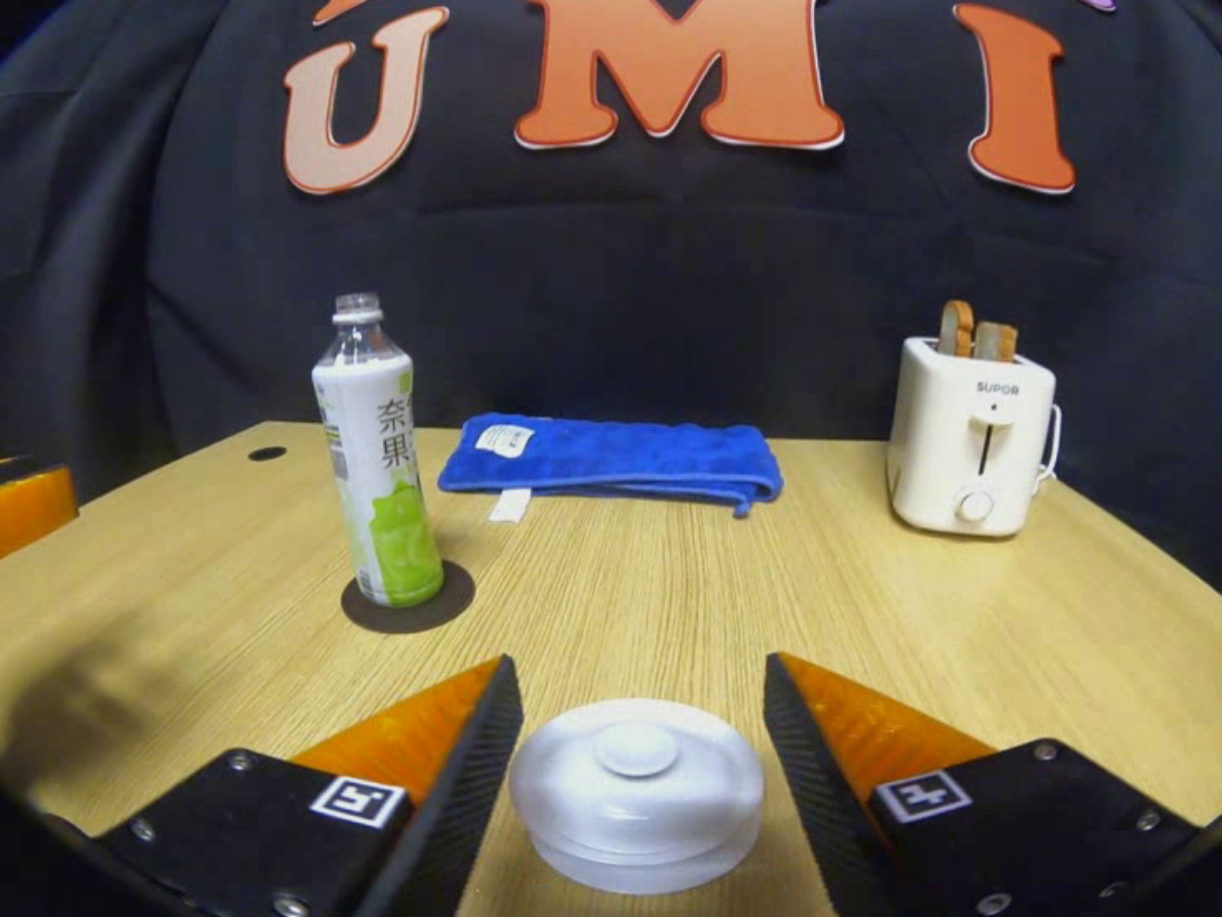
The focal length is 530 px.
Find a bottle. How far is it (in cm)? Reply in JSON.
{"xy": [377, 461], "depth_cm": 27.5}
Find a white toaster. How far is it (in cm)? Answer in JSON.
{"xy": [970, 436], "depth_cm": 37.6}
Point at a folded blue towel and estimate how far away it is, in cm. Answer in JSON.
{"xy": [611, 458], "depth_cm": 55.4}
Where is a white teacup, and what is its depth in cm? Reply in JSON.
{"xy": [639, 801], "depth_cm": 12.0}
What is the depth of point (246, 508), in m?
0.444
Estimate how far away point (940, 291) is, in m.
0.547
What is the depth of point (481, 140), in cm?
53.9
